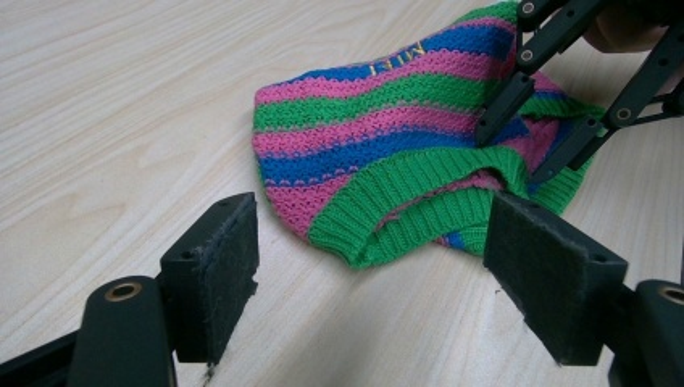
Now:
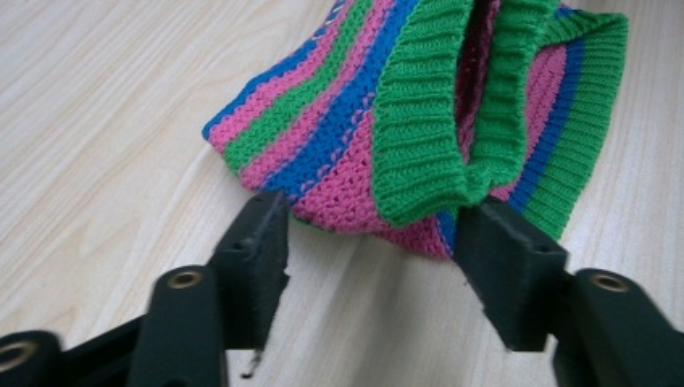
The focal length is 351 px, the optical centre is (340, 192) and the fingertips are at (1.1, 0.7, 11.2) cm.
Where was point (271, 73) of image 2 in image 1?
[324, 72]
